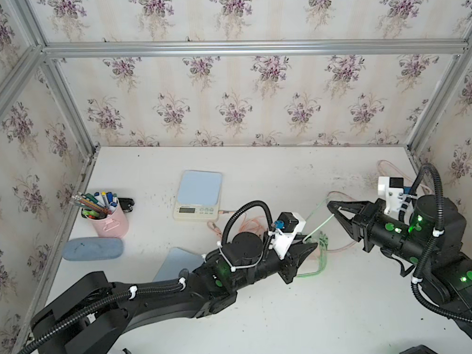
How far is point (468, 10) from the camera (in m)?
0.912
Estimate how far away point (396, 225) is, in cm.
58.1
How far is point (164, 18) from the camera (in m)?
0.926
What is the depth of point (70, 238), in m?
0.982
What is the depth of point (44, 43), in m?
0.929
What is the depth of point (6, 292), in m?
0.825
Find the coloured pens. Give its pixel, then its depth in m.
(97, 205), 0.940 m
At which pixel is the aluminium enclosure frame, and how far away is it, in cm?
(463, 49), 96.0 cm
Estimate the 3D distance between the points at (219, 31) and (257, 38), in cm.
11.0
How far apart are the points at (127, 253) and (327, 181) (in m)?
0.658
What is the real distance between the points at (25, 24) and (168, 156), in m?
0.539
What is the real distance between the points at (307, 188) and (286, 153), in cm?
17.6
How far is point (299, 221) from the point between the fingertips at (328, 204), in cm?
7.6
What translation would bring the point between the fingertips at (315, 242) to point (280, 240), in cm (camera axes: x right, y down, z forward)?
-8.3, -2.0, -8.2
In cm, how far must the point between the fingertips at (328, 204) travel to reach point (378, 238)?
12.0
